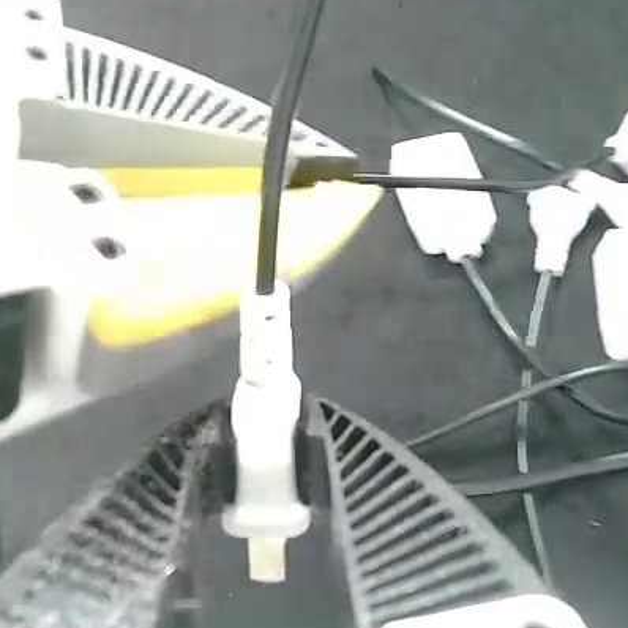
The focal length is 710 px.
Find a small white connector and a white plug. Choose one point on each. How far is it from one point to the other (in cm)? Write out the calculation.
Small white connector: at (264, 515), depth ~ 11.6 cm
White plug: at (559, 209), depth ~ 29.0 cm
Offset in the image plane ~ 13.1 cm
Depth offset = 29.0 - 11.6 = 17.4 cm
Distance = sqrt(offset in the image plane**2 + depth offset**2) = sqrt(13.1**2 + 17.4**2) = 21.8 cm
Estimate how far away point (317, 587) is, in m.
0.23
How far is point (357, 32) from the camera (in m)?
0.38
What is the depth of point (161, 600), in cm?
8.3
